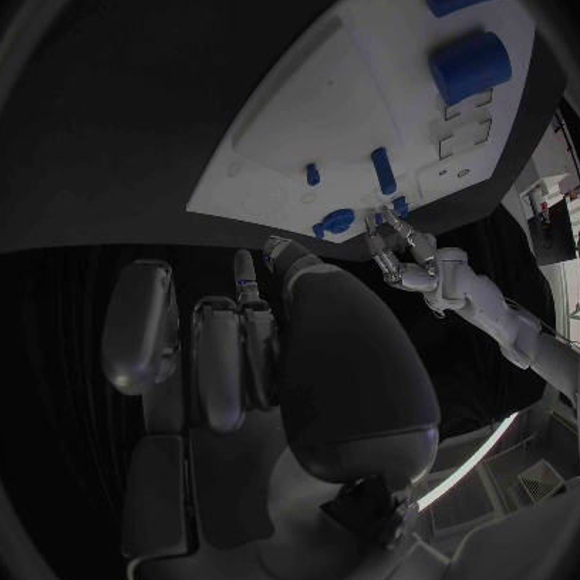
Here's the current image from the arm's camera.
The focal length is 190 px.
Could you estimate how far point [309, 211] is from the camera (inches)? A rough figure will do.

12 inches

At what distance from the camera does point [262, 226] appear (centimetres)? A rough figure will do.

32 centimetres

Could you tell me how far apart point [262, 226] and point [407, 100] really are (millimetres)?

258 millimetres

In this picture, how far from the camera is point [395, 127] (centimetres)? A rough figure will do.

14 centimetres

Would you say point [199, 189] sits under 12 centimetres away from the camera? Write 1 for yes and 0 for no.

0

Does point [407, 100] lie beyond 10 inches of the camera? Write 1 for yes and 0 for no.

0

